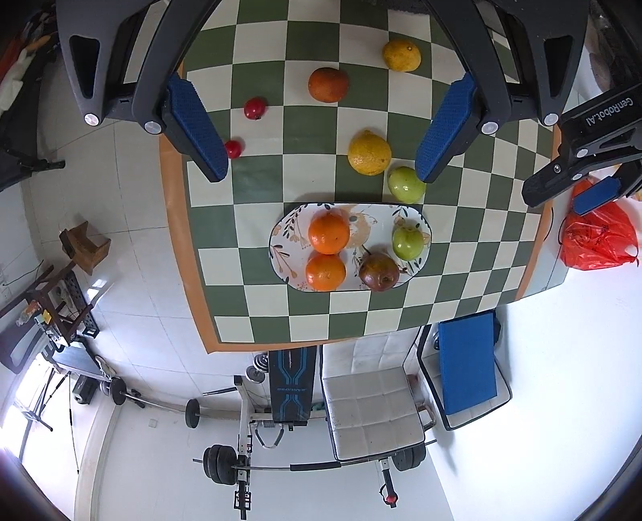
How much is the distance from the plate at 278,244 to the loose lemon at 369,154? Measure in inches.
7.6 inches
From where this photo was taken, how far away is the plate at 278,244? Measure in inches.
15.1 inches
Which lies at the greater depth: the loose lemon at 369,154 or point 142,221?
point 142,221
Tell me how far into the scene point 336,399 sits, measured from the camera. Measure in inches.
36.5 inches
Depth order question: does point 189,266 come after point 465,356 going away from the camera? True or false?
false
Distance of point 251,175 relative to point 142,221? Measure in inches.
42.4 inches
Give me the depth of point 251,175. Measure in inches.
13.8 inches
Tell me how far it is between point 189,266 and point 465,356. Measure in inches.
42.4 inches
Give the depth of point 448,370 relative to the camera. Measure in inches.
33.8 inches
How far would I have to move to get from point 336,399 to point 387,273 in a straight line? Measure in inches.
32.6 inches
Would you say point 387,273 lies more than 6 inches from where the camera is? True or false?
true
